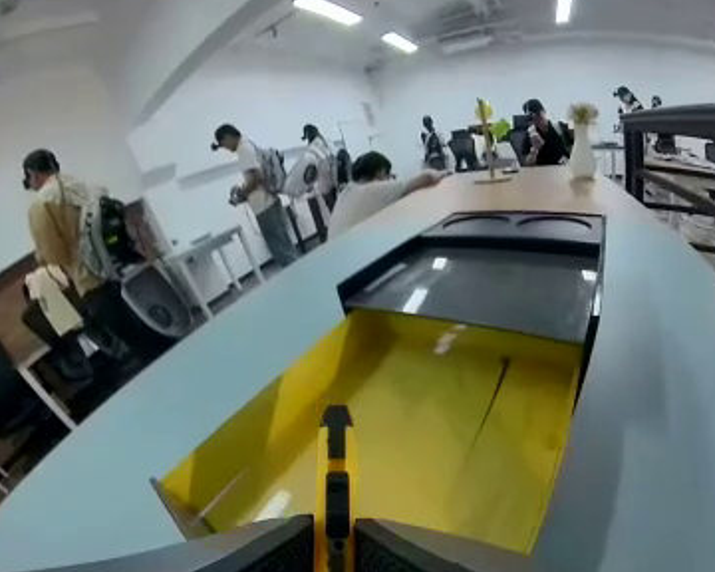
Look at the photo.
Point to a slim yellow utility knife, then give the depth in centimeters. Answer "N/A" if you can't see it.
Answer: (334, 543), 7.7 cm
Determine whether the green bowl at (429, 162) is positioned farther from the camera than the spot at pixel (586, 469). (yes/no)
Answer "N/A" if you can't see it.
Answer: N/A
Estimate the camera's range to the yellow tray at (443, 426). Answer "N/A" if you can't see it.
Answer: about 18.7 cm
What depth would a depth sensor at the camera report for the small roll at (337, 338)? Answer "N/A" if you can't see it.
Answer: N/A
